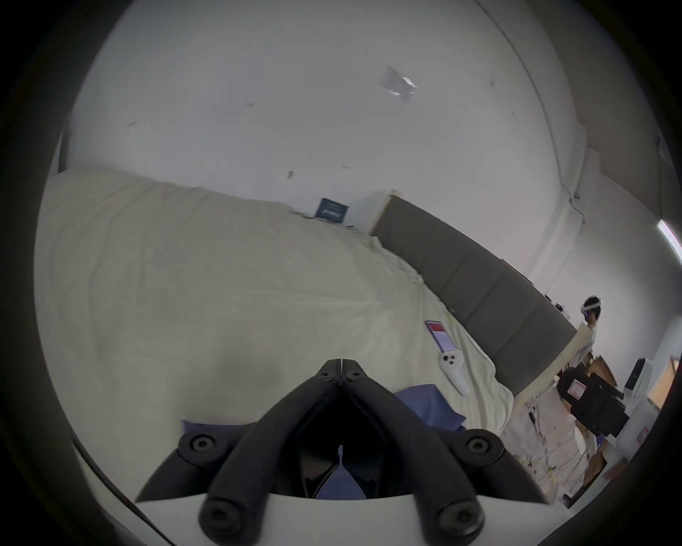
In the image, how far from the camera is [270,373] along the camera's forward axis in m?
0.27

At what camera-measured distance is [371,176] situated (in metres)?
1.12

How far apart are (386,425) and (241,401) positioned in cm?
24.5

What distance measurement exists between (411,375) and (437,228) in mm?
656

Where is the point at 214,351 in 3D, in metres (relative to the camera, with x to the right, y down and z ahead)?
(-0.189, 0.116, 0.247)

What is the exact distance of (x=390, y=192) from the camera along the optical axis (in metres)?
1.22

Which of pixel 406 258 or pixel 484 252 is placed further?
pixel 406 258

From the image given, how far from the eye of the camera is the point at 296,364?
0.992ft

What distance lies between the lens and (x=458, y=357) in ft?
1.43

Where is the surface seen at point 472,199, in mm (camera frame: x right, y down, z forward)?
(1177, -667, 1498)

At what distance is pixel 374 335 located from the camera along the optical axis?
17.53 inches

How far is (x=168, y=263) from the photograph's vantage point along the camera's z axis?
31.6cm

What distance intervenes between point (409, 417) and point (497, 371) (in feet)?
2.24

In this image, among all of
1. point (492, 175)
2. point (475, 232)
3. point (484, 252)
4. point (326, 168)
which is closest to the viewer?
point (484, 252)

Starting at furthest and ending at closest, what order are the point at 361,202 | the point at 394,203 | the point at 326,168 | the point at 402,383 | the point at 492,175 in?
the point at 492,175 → the point at 361,202 → the point at 394,203 → the point at 326,168 → the point at 402,383

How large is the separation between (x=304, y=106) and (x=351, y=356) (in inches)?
42.86

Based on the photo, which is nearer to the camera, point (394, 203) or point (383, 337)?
point (383, 337)

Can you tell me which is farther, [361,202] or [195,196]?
[361,202]

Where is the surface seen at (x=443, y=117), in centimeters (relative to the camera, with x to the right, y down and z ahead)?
(69.6, -106.5, 98.8)

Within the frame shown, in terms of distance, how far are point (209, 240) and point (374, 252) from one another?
67.8cm

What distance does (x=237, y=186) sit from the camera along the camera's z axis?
88.8 centimetres

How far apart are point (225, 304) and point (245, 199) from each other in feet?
2.33

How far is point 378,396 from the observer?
0.07m
